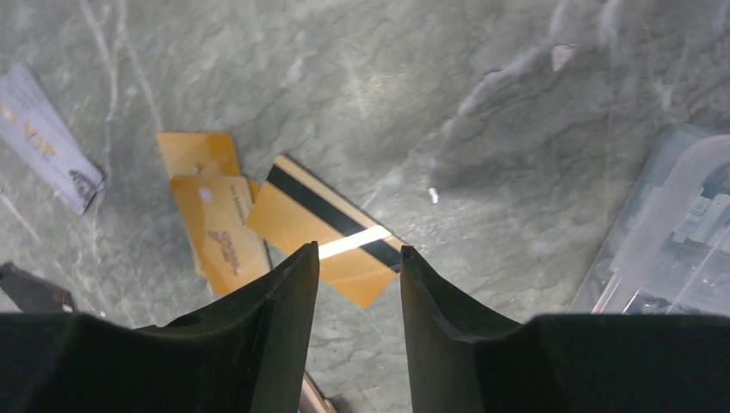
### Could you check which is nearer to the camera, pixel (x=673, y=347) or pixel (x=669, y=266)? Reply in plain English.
Of pixel (x=669, y=266) and pixel (x=673, y=347), the one nearer the lens is pixel (x=673, y=347).

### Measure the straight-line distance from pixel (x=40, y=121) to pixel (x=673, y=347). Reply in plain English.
Pixel (x=40, y=121) and pixel (x=673, y=347) sit about 32.6 centimeters from each other.

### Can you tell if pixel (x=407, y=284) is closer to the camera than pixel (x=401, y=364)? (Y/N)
Y

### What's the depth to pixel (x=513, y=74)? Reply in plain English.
In this image, the depth of pixel (x=513, y=74) is roughly 14.0 centimeters.

